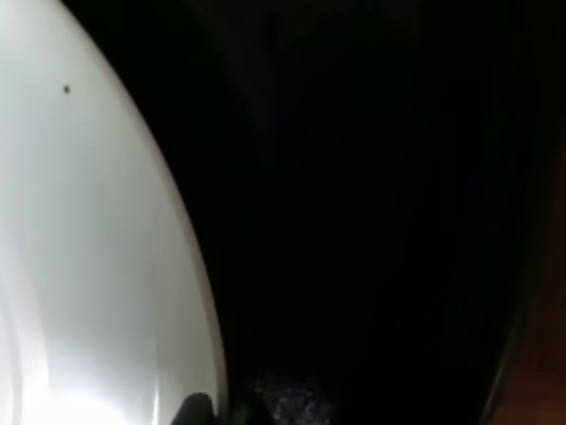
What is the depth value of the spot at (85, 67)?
It's roughly 4.2 in from the lens.

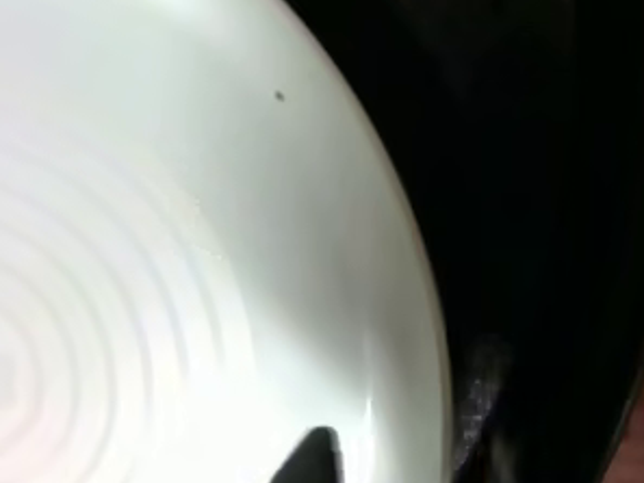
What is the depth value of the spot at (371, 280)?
It's roughly 4.8 in from the lens.

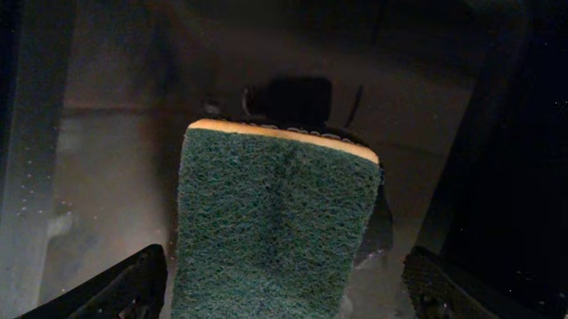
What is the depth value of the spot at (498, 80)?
It's roughly 4.0 in from the lens.

